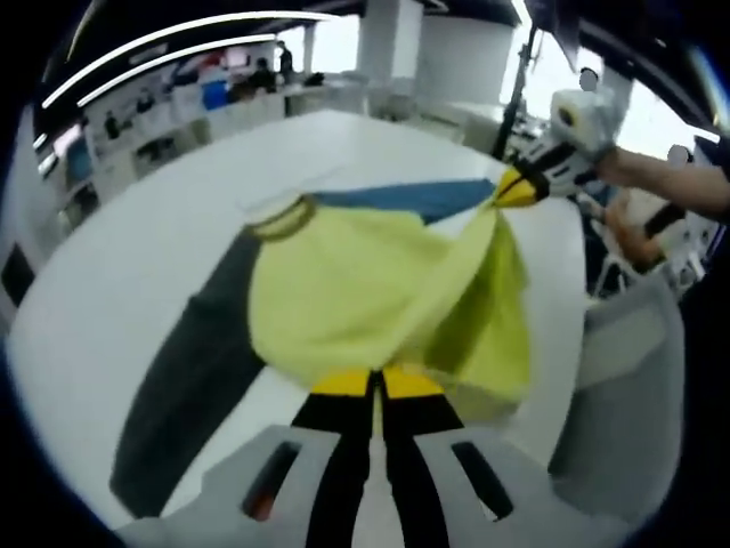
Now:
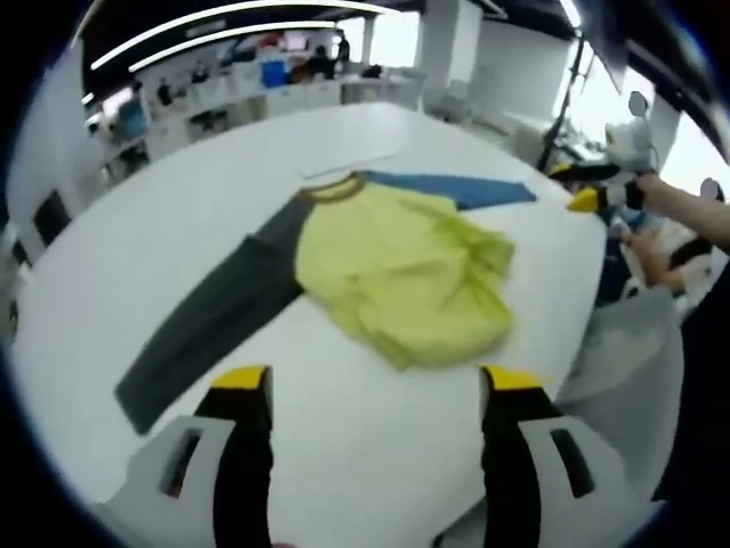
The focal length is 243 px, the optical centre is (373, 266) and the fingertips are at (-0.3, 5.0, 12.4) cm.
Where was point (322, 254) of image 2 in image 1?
[278, 309]
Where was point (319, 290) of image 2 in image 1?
[283, 361]
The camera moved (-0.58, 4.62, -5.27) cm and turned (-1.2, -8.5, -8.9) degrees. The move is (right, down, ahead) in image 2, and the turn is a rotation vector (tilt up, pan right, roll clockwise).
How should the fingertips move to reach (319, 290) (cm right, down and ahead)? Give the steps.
Same point in image 1: (283, 361)
Lens distortion: too large to triangulate
Depth by eye: about 28.2 cm
Right of the camera = (x - centre x) * depth / focal length = (319 - 373) * 28.2 / 243 = -6.3 cm
Down from the camera = (y - centre y) * depth / focal length = (290 - 266) * 28.2 / 243 = 2.8 cm
From the fingertips = (right, down, depth) - fingertips = (-6.3, 2.8, 28.2) - (-0.3, 5.0, 12.4) = (-6.0, -2.2, 15.8) cm
Is that point where the fingertips would close? no
